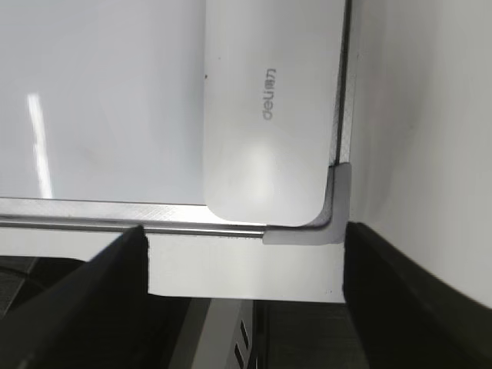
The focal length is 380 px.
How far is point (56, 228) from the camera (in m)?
0.245
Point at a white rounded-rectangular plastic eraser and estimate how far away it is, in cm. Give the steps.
Location: (272, 50)
Opposite edges: (205, 110), (333, 113)
Apparent size = sqrt((333 - 205)^2 + (113 - 110)^2) = 128 px
Real size: about 6.6 cm
Depth = focal length * real size / apparent size = 380 * 6.6 / 128 = 19.6 cm
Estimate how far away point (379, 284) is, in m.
0.093
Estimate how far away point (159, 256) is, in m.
0.247
